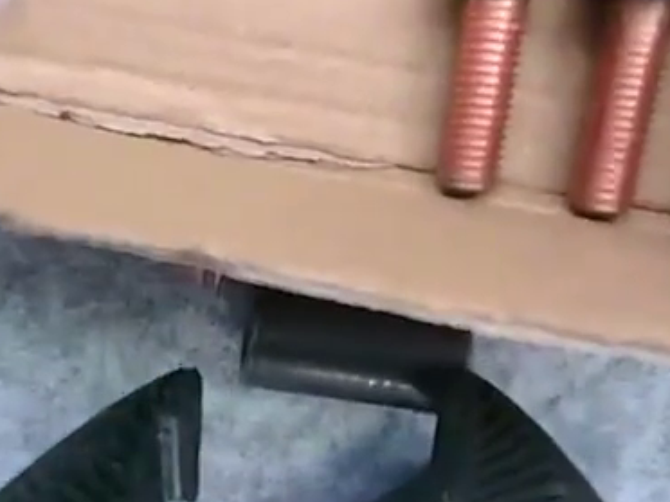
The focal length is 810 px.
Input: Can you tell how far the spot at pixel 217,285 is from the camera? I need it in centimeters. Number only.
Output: 13.8
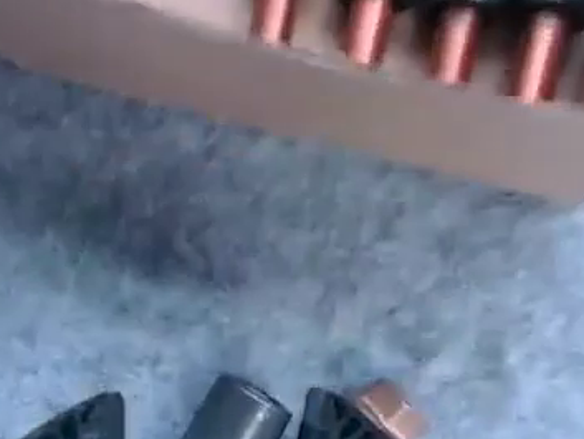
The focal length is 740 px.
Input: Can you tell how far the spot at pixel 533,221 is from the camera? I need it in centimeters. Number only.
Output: 17.0
